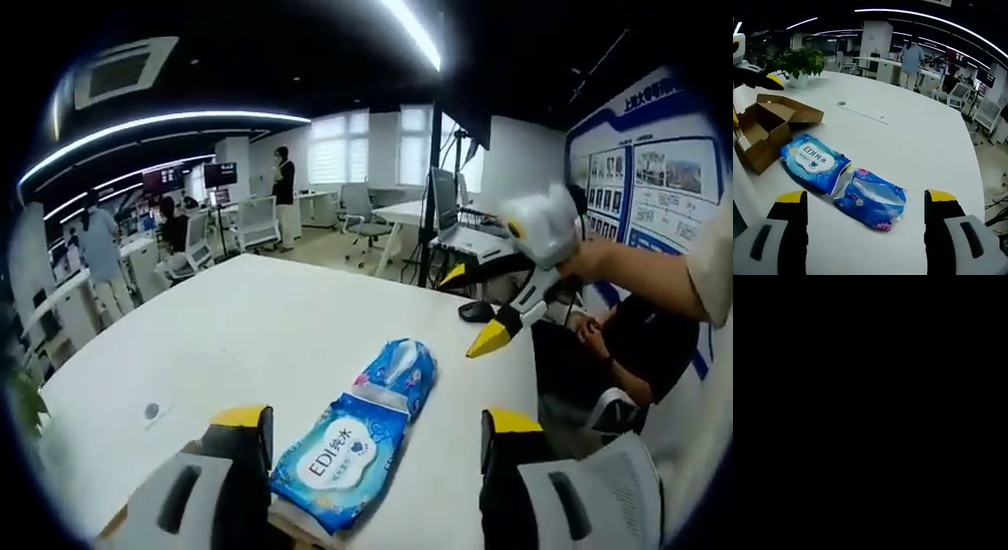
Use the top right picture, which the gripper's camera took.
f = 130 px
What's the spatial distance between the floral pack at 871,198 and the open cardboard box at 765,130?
45.8 cm

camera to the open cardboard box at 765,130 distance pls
36.8 cm

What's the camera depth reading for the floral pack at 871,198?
20.4 cm

